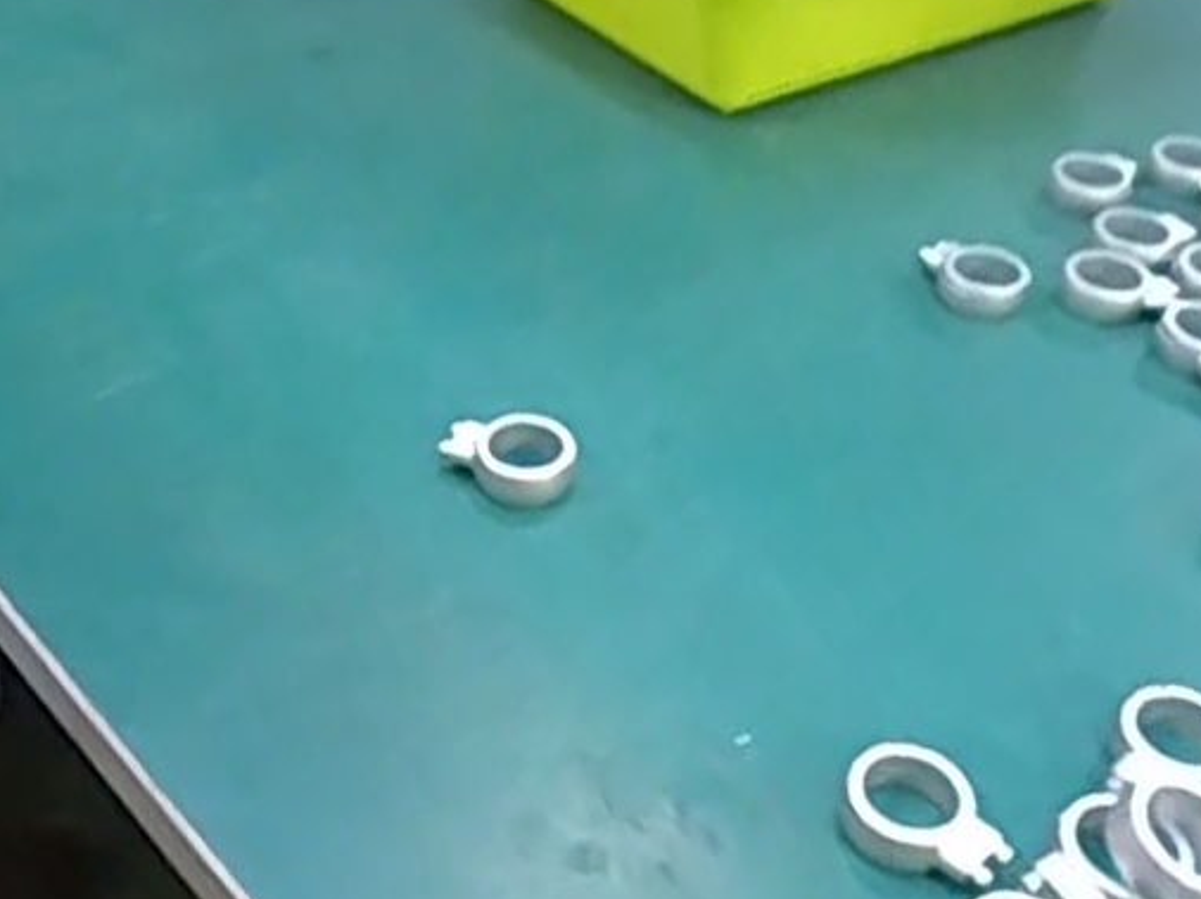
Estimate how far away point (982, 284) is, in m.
0.488
